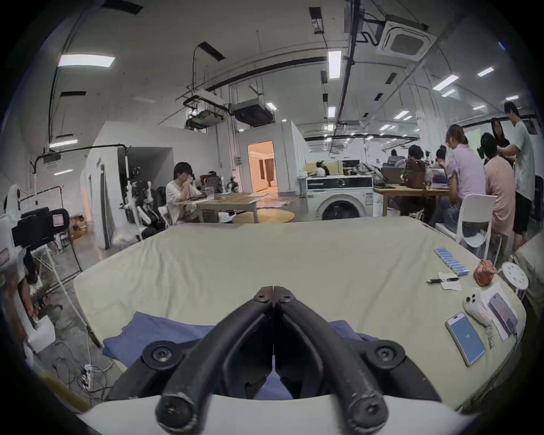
Along the viewing direction, how far away is point <257, 83>? (in m) A rough figure will do.
=> 5.2 metres
Depth reading at point <316, 257>? (in m) A rough figure will do.
=> 0.6 metres
Straight-line distance, point <412, 214> to point <316, 257>? (in m) A rough figure will do.
=> 1.8 metres
Checking: how far is point <257, 185> from my camera right now? (in m) A rough figure will do.
=> 6.8 metres
In terms of distance to the camera, which is greater: point <327, 132> or point <148, 113>?
=> point <327, 132>
How far off is point <257, 83> from point <327, 132>? (in m) A rough figure will do.
=> 4.2 metres
Give me the depth of point <412, 214>. (in m) A rough figure will do.
=> 1.5 metres
Where along the depth axis is point <333, 94>, counting from the camera? (in m) A rough figure will do.
=> 6.0 metres
